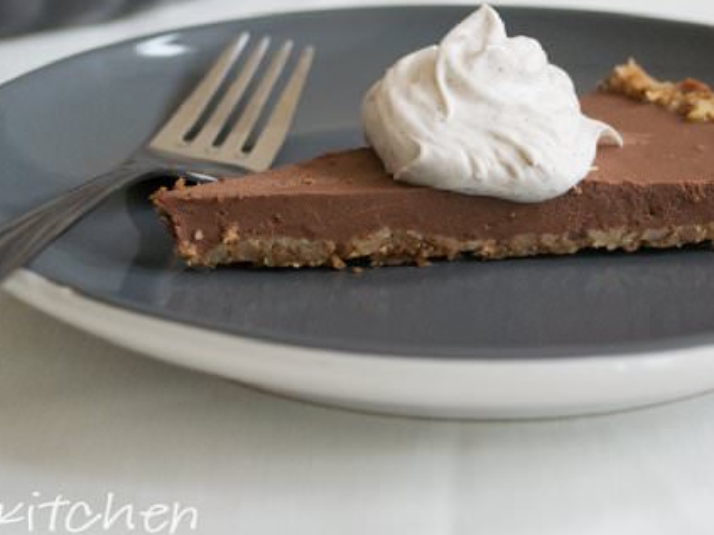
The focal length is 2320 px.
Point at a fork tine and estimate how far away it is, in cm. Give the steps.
Pixel: (281, 115)
Edge pixels: (255, 169), (311, 48)
Apparent span = √((311 − 255)² + (169 − 48)²) = 133 px
Physical span ≈ 3.7 cm
Depth = focal length × physical span / apparent span = 2320 × 3.7 / 133 = 64.5 cm
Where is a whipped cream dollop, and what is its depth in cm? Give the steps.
Pixel: (481, 115)
Edge pixels: (367, 95), (620, 142)
Apparent span = √((620 − 367)² + (142 − 95)²) = 257 px
Physical span ≈ 6.4 cm
Depth = focal length × physical span / apparent span = 2320 × 6.4 / 257 = 57.8 cm
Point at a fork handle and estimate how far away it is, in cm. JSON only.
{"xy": [2, 245], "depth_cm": 51.6}
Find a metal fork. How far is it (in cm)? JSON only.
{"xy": [161, 157], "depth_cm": 60.9}
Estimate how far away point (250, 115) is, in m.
0.650
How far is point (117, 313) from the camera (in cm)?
49.5
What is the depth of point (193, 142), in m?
0.627
